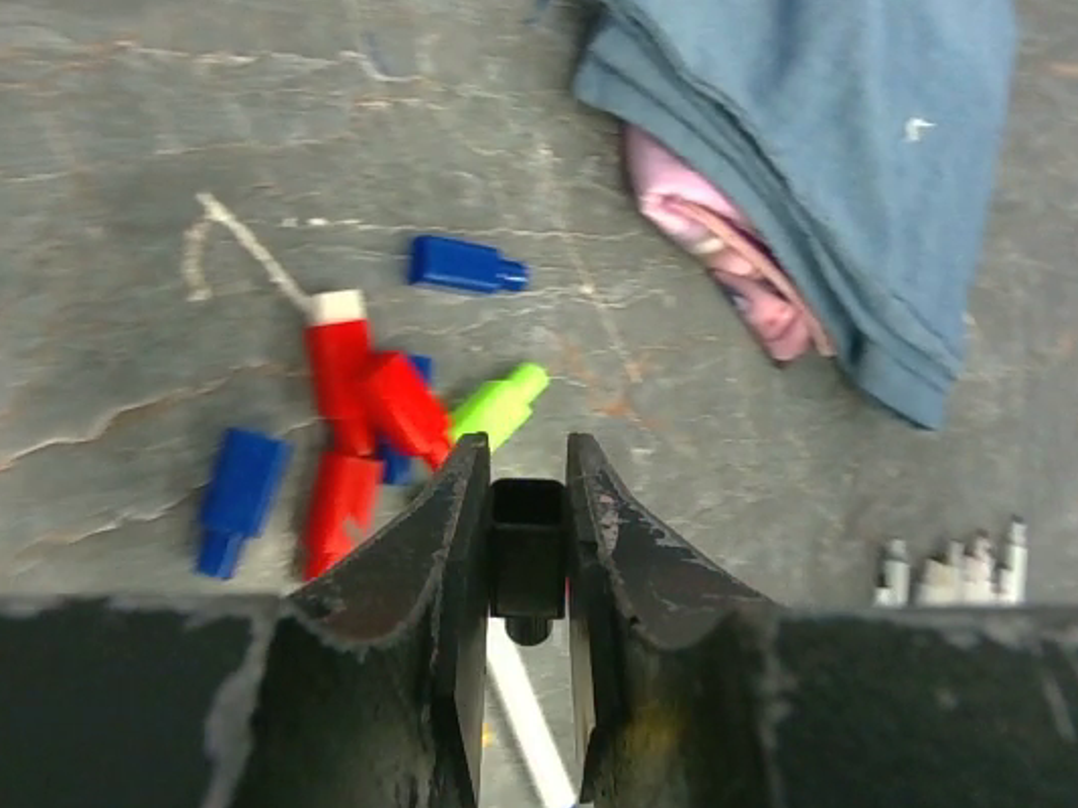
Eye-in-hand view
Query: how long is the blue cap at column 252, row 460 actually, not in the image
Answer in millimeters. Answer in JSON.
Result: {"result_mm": 33}
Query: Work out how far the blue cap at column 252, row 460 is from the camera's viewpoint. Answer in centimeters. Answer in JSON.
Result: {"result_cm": 17.7}
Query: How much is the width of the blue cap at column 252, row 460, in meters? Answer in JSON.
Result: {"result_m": 0.014}
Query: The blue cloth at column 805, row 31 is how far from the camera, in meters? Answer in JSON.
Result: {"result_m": 0.251}
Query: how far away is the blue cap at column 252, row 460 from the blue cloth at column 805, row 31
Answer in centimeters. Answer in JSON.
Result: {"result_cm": 20.9}
